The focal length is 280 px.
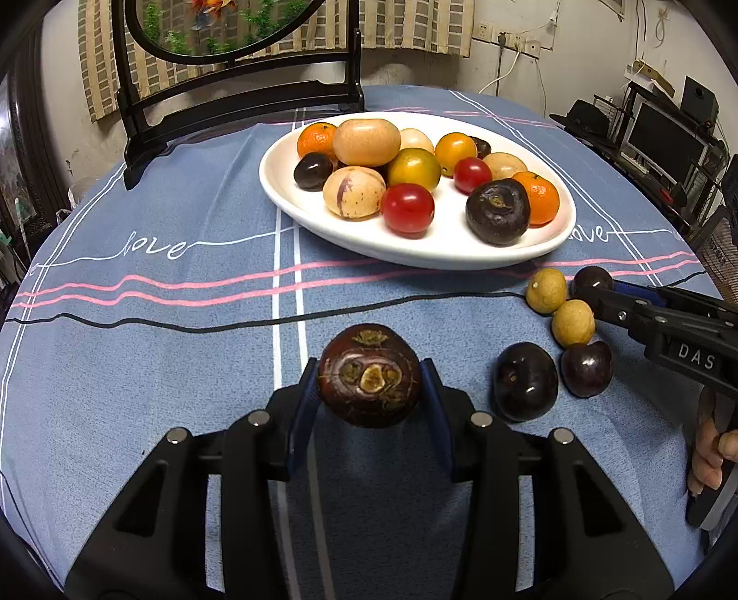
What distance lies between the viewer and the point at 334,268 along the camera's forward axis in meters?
0.164

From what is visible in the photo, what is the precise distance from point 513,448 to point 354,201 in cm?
15.4

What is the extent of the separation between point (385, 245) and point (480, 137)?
9.24 inches

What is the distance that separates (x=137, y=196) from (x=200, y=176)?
0.303 feet

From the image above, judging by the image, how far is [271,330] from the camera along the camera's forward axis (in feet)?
0.451

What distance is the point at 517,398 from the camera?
100mm

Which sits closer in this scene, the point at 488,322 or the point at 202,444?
the point at 202,444

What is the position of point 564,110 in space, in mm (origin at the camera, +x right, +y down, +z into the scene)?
(959, -888, 918)

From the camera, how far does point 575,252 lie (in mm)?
183

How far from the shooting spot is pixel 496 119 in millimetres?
360

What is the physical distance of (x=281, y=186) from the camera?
0.191 m

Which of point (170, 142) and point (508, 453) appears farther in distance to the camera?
point (170, 142)

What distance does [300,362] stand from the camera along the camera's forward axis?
128 millimetres

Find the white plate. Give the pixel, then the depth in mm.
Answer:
[415, 254], 127 mm

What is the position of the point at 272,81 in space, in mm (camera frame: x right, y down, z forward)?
(-343, -752, 766)

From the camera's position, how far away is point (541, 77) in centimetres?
80.2

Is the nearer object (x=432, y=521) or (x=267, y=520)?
(x=267, y=520)

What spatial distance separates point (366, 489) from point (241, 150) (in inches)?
13.32

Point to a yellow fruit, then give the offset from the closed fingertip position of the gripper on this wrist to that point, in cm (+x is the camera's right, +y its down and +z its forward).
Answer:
(573, 322), offset (10.9, -1.9, -0.9)

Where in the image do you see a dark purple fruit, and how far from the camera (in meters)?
[525, 381], 0.101 meters
